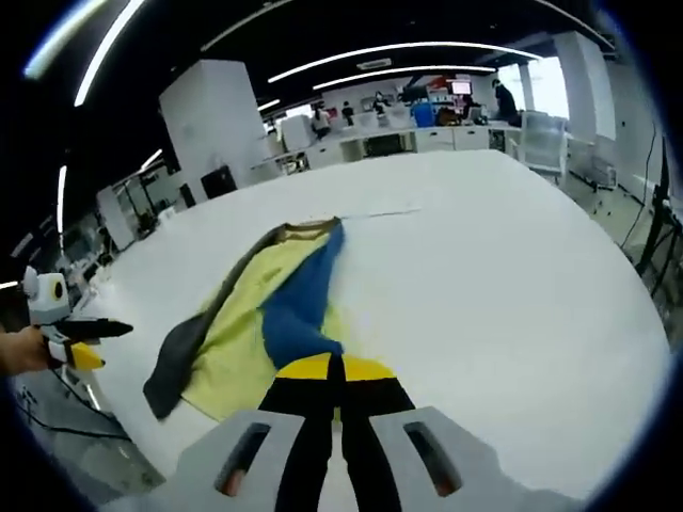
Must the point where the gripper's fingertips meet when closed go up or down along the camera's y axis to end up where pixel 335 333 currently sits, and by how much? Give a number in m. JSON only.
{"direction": "down", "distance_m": 0.033}

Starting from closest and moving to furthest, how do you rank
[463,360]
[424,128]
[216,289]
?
[463,360], [216,289], [424,128]

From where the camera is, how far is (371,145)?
2.97 m

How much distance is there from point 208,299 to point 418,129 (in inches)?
88.29

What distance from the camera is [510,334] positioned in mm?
180

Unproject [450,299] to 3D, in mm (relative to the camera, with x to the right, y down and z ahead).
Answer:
(139, 52, 249)

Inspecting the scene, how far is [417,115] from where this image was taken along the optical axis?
6.218 feet

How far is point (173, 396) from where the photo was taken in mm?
197

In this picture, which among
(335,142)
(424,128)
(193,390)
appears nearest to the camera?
(193,390)

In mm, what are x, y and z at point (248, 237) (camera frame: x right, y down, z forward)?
(-239, -52, 572)

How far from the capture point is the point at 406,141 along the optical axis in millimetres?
2823

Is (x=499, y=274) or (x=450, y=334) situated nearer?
(x=450, y=334)

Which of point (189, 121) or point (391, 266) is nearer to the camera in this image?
point (391, 266)

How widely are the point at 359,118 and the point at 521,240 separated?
2.21 metres

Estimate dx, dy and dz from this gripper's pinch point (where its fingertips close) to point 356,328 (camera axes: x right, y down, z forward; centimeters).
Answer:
(1.2, 2.8, 12.8)

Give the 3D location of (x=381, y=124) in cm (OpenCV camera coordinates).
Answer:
(46.8, -140.7, 207.9)

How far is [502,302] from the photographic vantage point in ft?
0.71

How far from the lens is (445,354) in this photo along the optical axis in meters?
0.20

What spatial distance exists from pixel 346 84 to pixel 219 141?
5.64 metres

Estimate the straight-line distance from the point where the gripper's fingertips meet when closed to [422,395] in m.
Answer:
0.10

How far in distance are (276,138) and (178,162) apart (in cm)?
170.5

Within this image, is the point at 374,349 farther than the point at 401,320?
No

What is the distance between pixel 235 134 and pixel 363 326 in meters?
3.21

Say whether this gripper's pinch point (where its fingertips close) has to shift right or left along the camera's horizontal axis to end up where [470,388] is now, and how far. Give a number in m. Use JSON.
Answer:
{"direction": "right", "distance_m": 0.110}

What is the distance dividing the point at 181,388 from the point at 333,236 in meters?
0.35

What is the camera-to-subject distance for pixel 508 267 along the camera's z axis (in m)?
0.26

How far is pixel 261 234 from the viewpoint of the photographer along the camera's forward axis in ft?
1.84
